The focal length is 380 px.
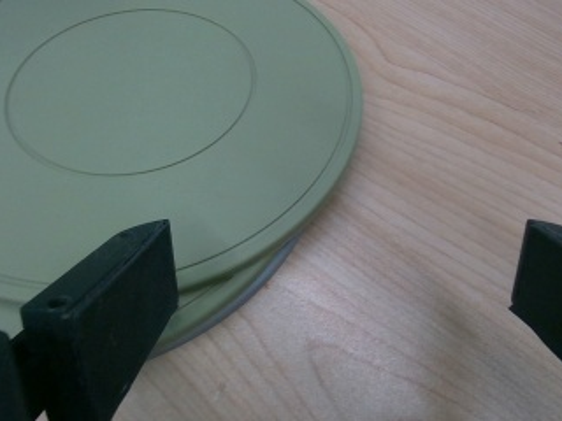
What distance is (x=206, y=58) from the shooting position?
0.135 metres

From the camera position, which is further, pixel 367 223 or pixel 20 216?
pixel 367 223

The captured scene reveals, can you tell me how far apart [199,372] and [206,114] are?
7.5 centimetres

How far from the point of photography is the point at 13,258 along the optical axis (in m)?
0.095

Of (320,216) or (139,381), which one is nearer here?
(139,381)

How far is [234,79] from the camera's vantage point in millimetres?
129

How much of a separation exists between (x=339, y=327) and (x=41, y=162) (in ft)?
0.311

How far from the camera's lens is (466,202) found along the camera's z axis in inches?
5.20

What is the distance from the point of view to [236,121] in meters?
0.126

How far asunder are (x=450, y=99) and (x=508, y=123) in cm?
2.6

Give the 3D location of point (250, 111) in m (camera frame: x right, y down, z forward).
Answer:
(-0.010, -0.033, 0.129)

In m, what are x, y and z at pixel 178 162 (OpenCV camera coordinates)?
(-0.028, -0.013, 0.107)

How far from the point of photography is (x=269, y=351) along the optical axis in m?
0.110

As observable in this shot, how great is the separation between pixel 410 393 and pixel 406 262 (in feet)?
0.129

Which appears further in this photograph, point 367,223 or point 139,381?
point 367,223

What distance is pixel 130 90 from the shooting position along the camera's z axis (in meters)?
0.125

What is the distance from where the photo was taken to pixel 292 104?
132 millimetres

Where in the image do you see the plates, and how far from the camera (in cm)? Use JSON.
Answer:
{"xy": [132, 132], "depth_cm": 11.4}
